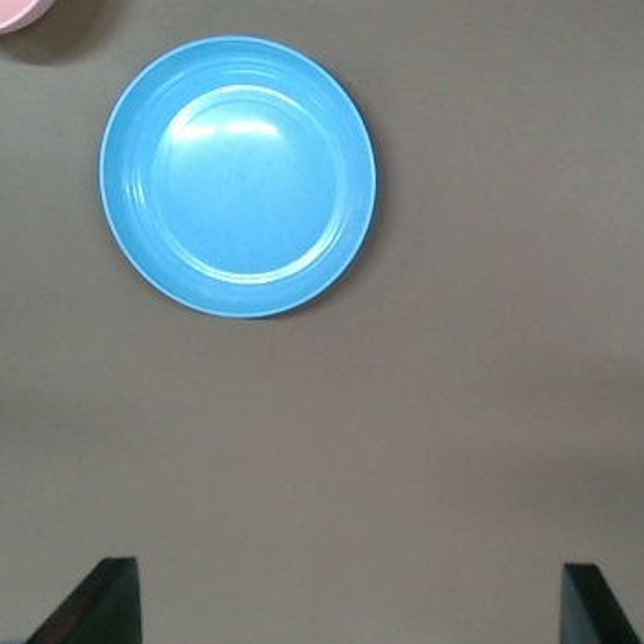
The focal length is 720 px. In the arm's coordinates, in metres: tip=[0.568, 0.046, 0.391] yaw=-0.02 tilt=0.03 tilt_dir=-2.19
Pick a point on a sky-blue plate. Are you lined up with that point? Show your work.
Sky-blue plate: pixel (237, 163)
Where the gripper would land: (394, 324)
Error right in the image ~ -0.114 m
Error up in the image ~ 0.123 m
Image right, in the arm's axes = (cos(yaw), sin(yaw)) = (cos(-0.02), sin(-0.02)) = (1.000, -0.020)
Image up, in the arm's axes = (-sin(yaw), cos(yaw)) = (0.020, 1.000)
Move = error right * image right + error up * image up = -0.114 * (1.000, -0.020) + 0.123 * (0.020, 1.000) = (-0.112, 0.125) m
New position = tip + move = (0.568, 0.046) + (-0.112, 0.125) = (0.456, 0.171) m
Distance to move = sqrt((-0.112)**2 + 0.125**2) = 0.168 m
Lined up (within 0.02 m)? 0.168 >= 0.02, so no
